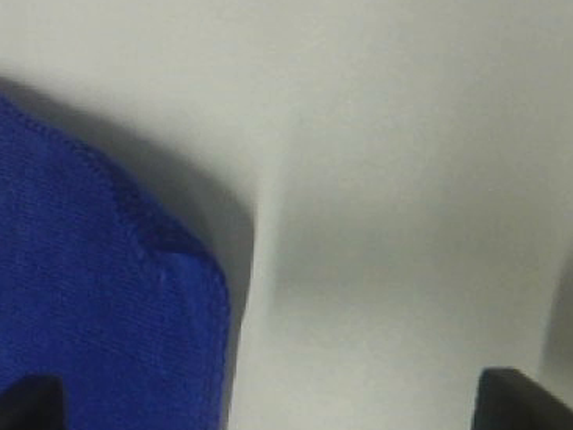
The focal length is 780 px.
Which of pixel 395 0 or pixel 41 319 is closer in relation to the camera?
pixel 395 0

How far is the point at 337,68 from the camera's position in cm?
14.9

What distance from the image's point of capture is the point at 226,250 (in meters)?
0.169

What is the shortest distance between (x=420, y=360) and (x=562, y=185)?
1.75 inches

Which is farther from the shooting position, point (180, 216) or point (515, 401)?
point (180, 216)

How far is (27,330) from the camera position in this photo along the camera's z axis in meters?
0.197

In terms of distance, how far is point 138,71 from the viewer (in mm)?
168

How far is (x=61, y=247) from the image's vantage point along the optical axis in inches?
7.25

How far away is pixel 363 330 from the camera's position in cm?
16.0

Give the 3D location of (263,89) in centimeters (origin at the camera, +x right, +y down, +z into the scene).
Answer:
(-0.5, -2.5, 15.7)

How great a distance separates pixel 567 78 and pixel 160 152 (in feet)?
0.273

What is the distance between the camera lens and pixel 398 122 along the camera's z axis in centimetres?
14.7

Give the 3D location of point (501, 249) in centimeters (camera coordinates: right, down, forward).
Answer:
(3.9, 0.6, 14.5)

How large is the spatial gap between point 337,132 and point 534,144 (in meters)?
0.036

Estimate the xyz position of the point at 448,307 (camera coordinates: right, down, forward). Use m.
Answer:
(0.031, 0.018, 0.152)

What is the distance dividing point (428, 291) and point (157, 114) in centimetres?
6.8

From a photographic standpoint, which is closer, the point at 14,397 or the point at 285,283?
the point at 14,397

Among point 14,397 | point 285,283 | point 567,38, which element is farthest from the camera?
point 285,283

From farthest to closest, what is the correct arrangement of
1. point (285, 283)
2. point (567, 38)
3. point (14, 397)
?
point (285, 283), point (567, 38), point (14, 397)

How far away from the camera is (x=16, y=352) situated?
0.200 metres

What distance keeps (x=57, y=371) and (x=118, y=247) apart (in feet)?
0.138

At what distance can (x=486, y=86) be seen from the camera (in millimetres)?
139
